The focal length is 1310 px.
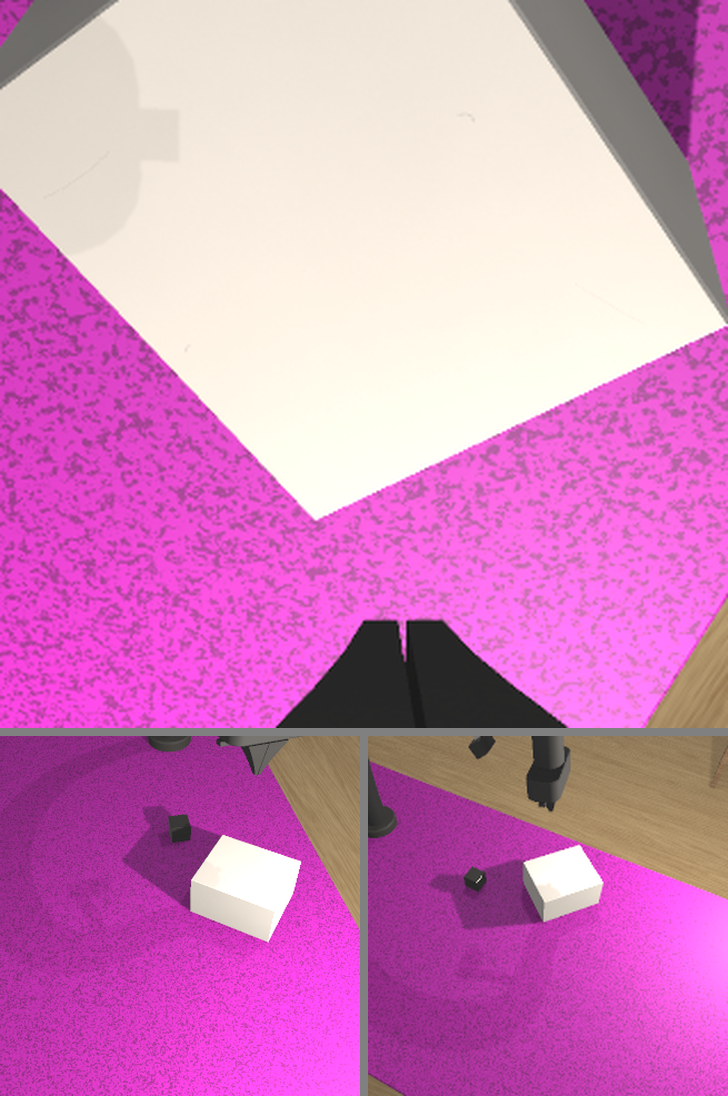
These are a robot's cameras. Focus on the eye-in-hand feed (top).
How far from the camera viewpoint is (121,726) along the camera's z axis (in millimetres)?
481

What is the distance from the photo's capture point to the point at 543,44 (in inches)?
9.47

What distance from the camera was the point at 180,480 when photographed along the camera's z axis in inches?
15.96

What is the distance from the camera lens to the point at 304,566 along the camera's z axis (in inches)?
16.69

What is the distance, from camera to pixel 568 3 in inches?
11.26

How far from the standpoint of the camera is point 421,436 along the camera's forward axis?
11.67 inches

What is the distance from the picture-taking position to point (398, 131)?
0.826ft

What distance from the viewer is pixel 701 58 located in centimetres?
31.3
